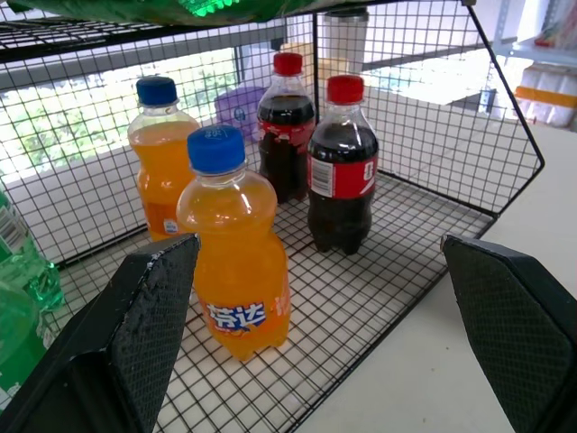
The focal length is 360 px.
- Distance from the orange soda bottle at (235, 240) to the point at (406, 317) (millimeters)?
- About 152 mm.
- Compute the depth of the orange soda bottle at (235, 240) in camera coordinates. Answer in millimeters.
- Maybe 195 mm.
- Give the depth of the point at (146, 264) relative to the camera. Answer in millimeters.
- About 71 mm from the camera.
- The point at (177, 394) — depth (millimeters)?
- The camera is 230 mm from the point at (177, 394).
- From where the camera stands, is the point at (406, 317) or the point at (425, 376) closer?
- It's the point at (425, 376).
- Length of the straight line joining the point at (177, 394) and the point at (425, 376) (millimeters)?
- I get 163 mm.
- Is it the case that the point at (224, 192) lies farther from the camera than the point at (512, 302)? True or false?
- true
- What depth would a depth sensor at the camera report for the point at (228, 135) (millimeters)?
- About 181 mm from the camera.
